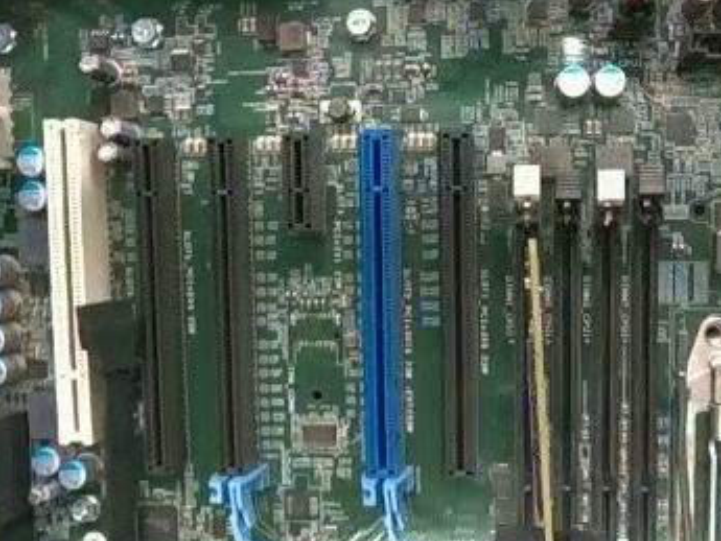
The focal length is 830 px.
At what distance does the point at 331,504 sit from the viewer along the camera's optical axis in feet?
0.76

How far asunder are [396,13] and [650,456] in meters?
0.14

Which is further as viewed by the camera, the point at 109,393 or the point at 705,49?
the point at 109,393

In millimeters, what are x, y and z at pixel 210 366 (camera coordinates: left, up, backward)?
(41, -27, -237)

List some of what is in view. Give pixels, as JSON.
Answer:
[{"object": "ram", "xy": [540, 402]}]

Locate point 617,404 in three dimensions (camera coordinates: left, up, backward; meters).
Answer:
(-0.068, -0.036, -0.211)

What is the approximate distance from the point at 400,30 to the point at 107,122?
0.08m

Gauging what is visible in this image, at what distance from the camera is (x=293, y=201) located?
0.722ft

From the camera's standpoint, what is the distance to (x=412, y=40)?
0.22 m

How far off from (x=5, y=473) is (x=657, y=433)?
177 millimetres

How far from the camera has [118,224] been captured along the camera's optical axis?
241 mm

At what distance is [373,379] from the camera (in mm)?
216

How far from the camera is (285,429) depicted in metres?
0.23

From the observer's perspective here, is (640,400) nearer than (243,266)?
Yes

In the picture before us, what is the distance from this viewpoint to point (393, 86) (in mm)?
223

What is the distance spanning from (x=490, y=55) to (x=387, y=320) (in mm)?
75

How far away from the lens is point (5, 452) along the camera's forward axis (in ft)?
0.78
